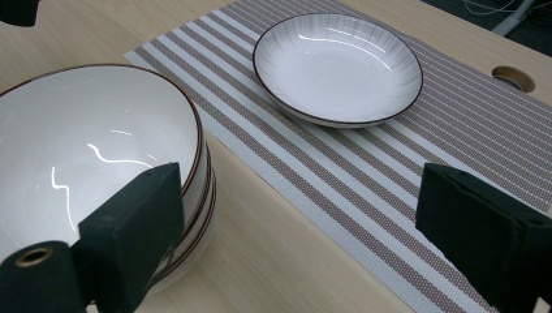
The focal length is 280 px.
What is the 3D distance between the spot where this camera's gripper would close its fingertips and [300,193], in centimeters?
14.2

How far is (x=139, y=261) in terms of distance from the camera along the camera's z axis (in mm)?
68

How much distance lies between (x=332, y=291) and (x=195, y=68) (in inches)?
10.86

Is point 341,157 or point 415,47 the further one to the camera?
point 415,47

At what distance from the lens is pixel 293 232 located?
0.759 ft

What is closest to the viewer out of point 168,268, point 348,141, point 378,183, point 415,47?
point 168,268

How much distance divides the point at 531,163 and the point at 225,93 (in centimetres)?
32.1

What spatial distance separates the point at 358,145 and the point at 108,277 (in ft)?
0.83

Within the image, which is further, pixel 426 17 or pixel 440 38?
pixel 426 17

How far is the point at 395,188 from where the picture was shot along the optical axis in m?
0.26

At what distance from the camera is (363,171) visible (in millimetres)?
266

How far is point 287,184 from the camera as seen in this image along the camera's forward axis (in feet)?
0.84

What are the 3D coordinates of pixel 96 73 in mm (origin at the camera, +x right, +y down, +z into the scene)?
(-98, -45, 155)

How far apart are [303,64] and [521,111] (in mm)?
253

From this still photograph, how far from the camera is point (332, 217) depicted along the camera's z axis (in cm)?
24.0

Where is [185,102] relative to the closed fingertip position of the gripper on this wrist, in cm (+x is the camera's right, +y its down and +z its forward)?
(-5.5, -3.4, 3.2)

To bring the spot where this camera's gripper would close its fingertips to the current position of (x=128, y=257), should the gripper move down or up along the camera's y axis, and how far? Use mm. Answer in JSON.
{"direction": "down", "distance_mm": 16}

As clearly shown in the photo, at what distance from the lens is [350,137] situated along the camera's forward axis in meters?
0.29

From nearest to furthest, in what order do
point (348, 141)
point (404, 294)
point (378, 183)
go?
point (404, 294) < point (378, 183) < point (348, 141)

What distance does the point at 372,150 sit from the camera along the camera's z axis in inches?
11.01

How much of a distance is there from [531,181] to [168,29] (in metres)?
0.45

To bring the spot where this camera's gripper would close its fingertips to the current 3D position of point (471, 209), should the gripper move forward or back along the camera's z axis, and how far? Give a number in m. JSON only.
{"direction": "back", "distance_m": 0.041}

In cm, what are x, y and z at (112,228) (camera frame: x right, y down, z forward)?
(-3.4, 1.5, 5.9)

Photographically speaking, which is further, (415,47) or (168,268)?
(415,47)

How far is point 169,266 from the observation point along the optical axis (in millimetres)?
148

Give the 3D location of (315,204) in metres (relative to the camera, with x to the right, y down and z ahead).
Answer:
(0.035, 0.042, 0.246)

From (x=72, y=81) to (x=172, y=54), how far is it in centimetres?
21.2
